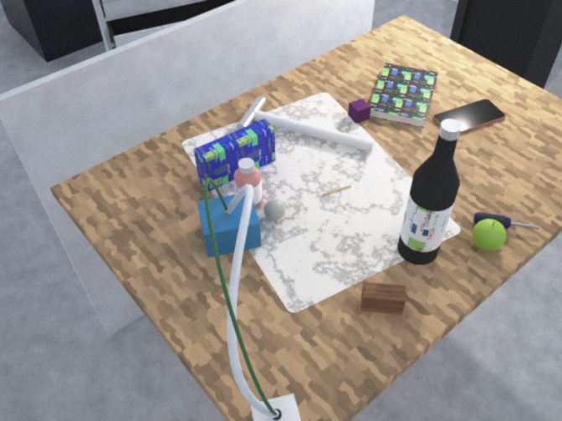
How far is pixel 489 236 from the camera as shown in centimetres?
101.7

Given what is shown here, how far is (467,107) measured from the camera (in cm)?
132.7

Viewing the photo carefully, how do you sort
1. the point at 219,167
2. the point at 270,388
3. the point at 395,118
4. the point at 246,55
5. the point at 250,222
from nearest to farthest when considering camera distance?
the point at 270,388, the point at 250,222, the point at 219,167, the point at 395,118, the point at 246,55

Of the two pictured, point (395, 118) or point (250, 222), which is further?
point (395, 118)

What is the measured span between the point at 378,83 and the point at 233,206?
0.57 m

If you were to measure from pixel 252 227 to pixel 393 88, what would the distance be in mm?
571

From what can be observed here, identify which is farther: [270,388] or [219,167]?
[219,167]

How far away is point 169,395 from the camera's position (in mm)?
1700

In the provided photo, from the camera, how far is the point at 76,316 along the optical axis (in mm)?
1888

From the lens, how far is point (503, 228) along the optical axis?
1.03m

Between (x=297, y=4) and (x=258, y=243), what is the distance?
2.509 ft

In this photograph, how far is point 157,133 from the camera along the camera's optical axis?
4.779 ft

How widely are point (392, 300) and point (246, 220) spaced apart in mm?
296

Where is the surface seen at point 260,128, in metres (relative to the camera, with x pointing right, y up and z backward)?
(-0.042, 0.169, -1.156)

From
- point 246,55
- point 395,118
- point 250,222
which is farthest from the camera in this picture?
point 246,55

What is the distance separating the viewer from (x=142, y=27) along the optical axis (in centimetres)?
256.4

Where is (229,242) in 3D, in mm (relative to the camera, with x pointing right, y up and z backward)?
(-94, -59, -1035)

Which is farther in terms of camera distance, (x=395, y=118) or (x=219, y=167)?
(x=395, y=118)

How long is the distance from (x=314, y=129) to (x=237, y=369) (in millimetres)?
644

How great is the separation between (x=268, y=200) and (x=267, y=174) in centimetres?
7.4

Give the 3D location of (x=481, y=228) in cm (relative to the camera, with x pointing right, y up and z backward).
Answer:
(36.8, -3.3, -102.8)

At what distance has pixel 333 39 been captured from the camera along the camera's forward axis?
1687mm

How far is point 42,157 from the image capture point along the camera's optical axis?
1.28 metres
